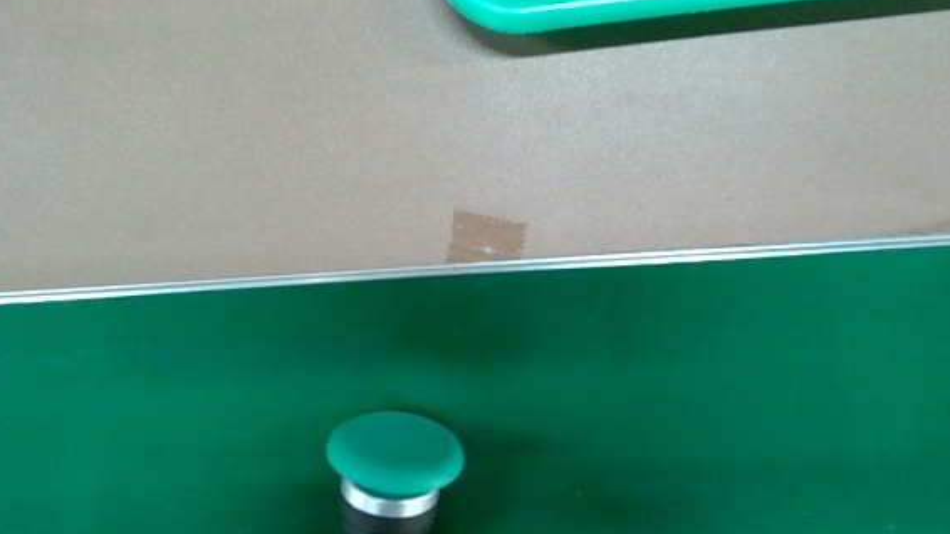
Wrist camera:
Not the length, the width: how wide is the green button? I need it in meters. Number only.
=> 0.038
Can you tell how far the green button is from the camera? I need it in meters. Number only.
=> 0.185
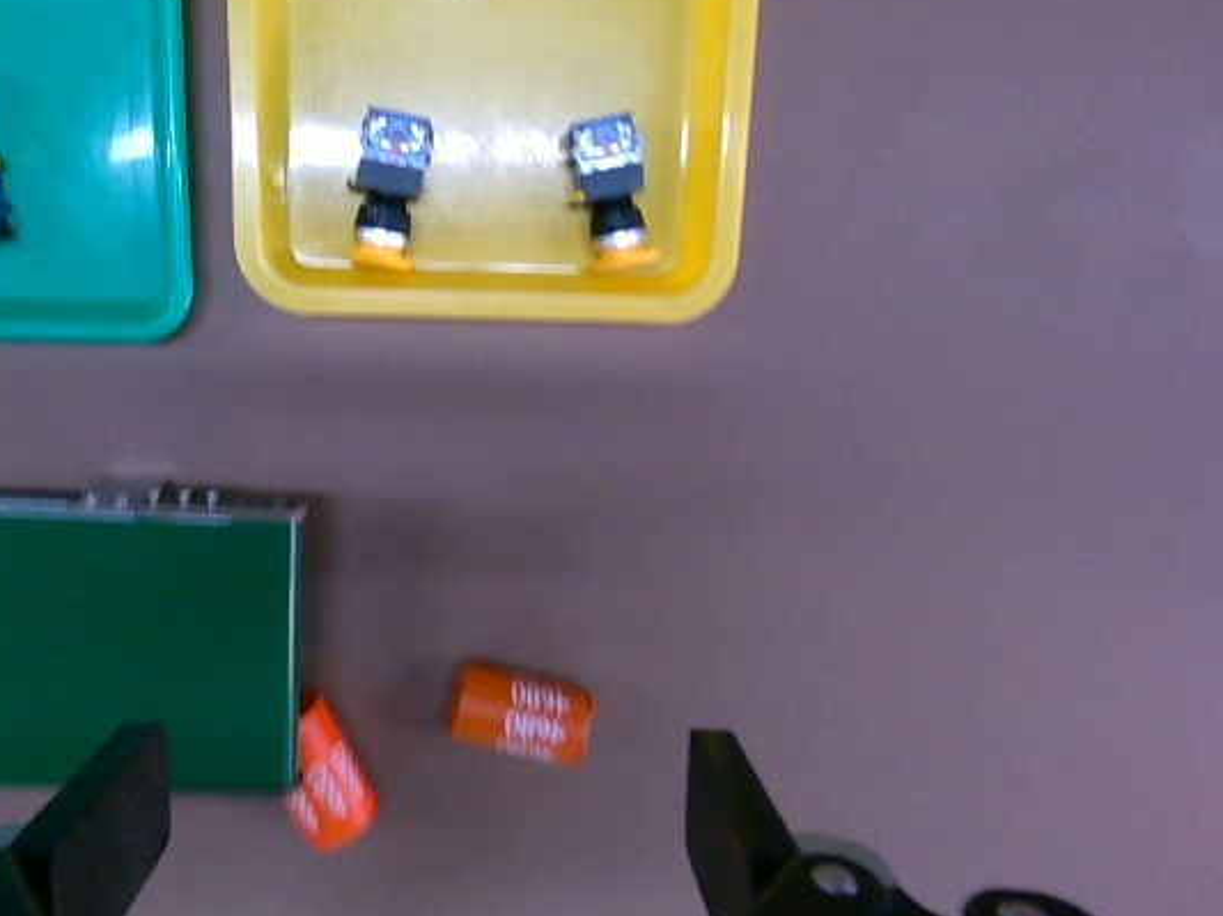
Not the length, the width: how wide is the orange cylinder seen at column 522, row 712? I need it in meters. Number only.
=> 0.045
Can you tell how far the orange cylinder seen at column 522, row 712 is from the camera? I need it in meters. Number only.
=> 0.509
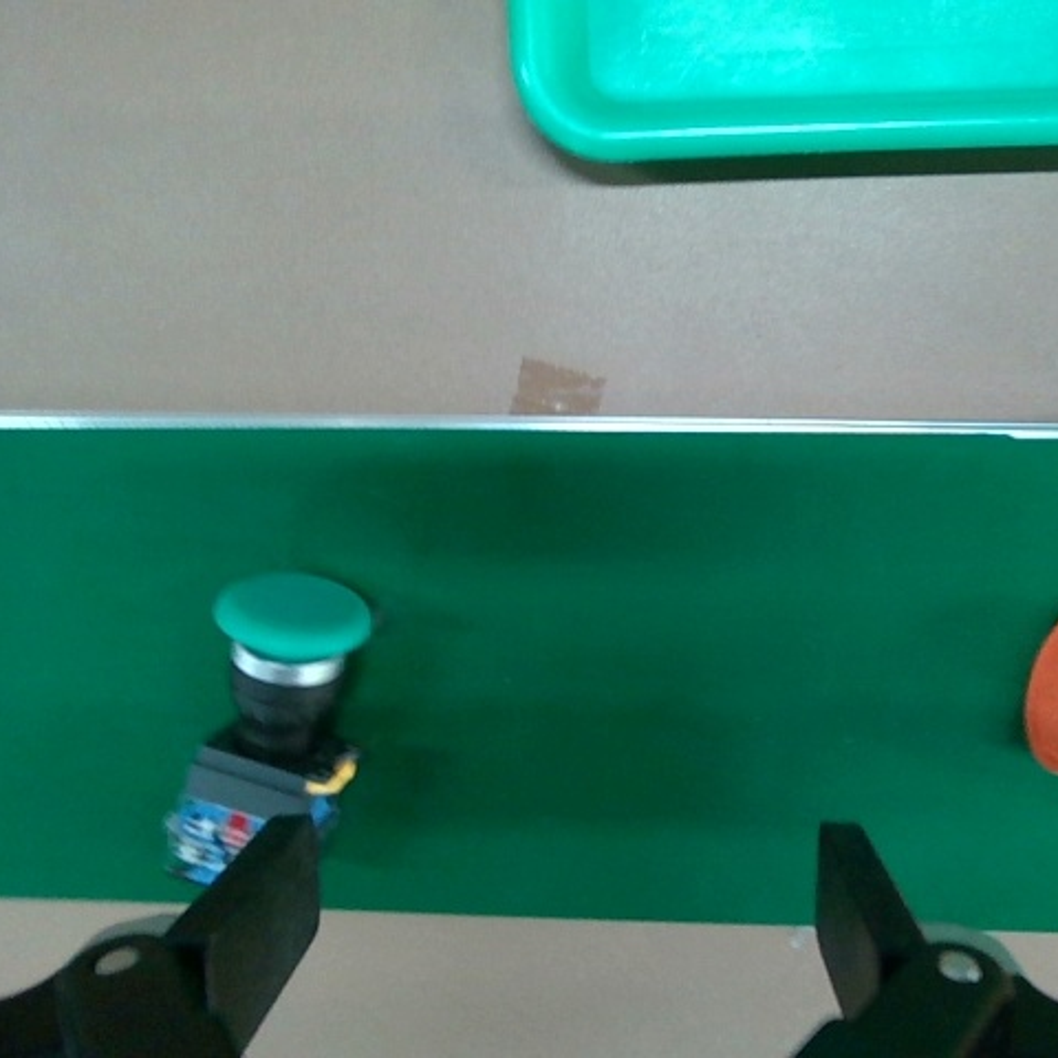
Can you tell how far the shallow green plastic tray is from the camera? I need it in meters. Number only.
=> 0.268
